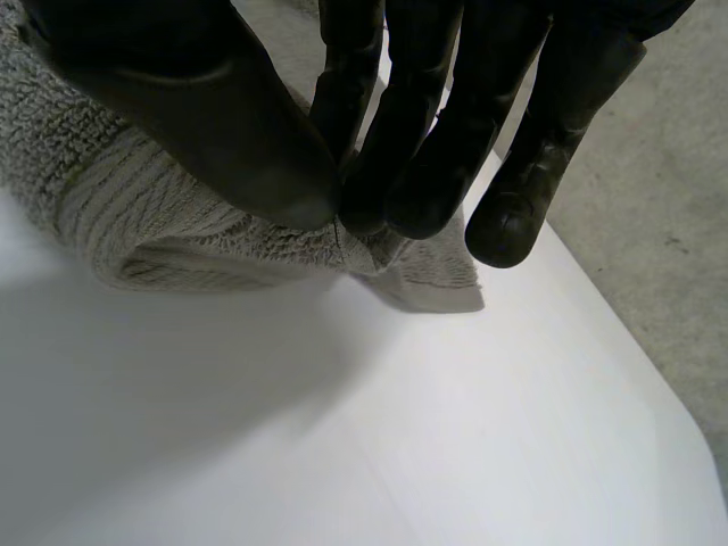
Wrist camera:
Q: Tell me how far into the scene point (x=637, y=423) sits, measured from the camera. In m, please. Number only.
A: 0.419
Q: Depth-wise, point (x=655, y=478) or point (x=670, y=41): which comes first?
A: point (x=655, y=478)
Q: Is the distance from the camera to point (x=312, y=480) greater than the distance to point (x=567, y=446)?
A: no
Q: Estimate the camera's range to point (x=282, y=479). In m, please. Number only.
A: 0.155
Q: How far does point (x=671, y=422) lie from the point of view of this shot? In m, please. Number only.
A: 0.502
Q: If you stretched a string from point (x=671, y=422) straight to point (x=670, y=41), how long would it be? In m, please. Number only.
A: 0.439
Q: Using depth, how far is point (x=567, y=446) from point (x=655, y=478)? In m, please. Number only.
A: 0.157
